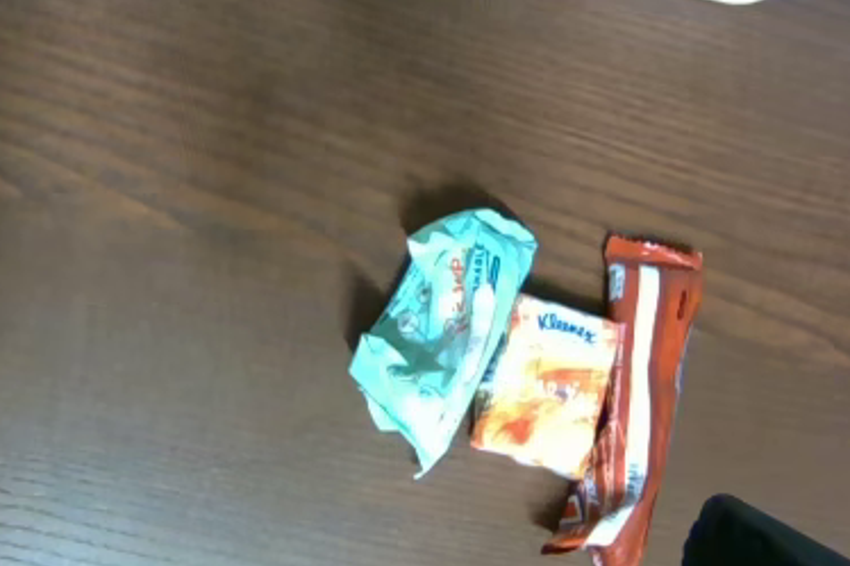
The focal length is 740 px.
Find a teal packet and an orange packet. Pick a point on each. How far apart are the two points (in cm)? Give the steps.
Teal packet: at (428, 346), depth ≈ 31.6 cm
Orange packet: at (655, 273), depth ≈ 35.4 cm
Gap in the image plane ≈ 11.9 cm
Depth gap = 35.4 - 31.6 = 3.8 cm
Total distance = √(gap in the image plane² + depth gap²) = √(11.9² + 3.8²) = 12.5 cm
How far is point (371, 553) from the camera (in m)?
0.339
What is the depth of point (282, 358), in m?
0.342
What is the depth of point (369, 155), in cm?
36.0
